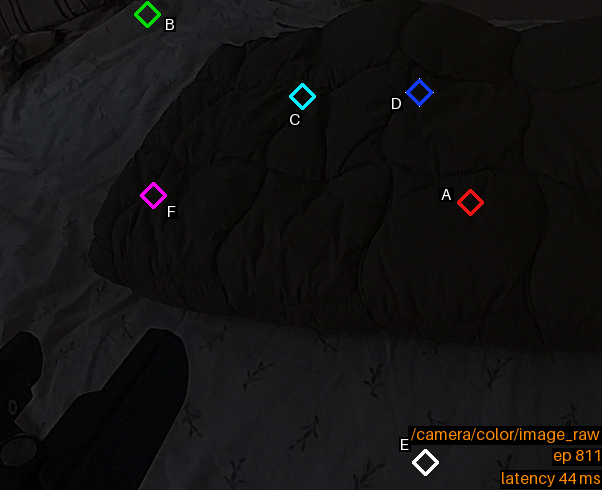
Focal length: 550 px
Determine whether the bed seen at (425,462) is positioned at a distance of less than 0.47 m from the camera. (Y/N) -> Y
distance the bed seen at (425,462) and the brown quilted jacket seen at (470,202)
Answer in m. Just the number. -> 0.159
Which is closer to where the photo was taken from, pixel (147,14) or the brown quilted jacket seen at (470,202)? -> brown quilted jacket seen at (470,202)
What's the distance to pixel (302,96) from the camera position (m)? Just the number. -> 0.439
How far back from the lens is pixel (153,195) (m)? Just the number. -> 0.405
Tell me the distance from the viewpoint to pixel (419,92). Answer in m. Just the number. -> 0.377
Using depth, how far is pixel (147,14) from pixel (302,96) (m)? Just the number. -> 0.530
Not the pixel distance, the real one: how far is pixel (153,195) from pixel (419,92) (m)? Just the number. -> 0.211
